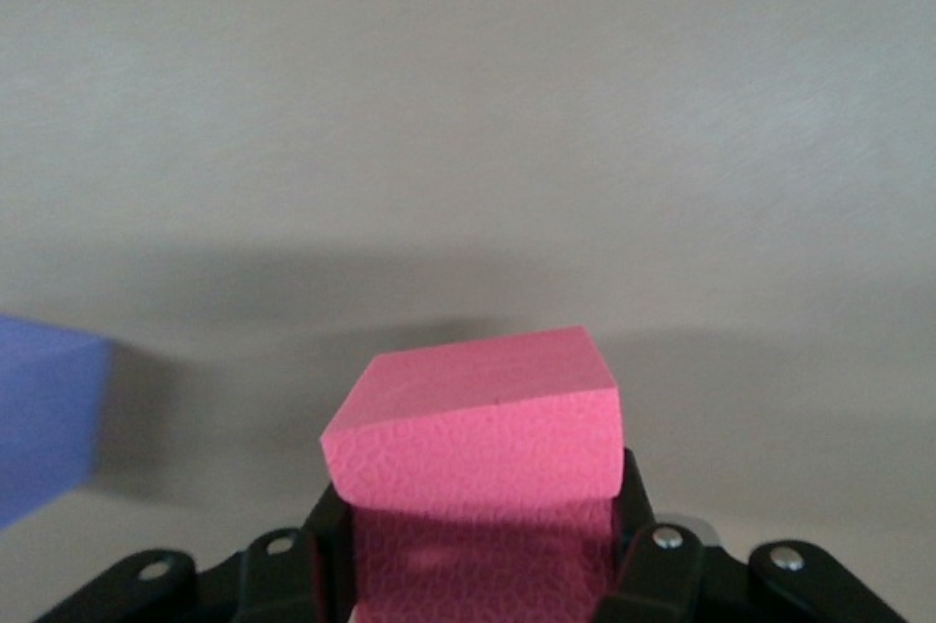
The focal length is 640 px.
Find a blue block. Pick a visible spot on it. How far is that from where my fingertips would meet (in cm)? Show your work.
Where the fingertips would meet: at (492, 474), depth ≈ 16.4 cm
Blue block: at (53, 370), depth ≈ 23.8 cm
Ahead = object depth − fingertip depth = 23.8 − 16.4 = 7.4 cm
Right of the fingertips ≈ -17.0 cm
Down from the fingertips ≈ -1.1 cm
Distance = √(ahead² + right² + down²) = √(7.4² + (-17.0)² + (-1.1)²) = 18.6 cm
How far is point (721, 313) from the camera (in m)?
0.254
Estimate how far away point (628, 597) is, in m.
0.092
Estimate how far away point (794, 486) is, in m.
0.259
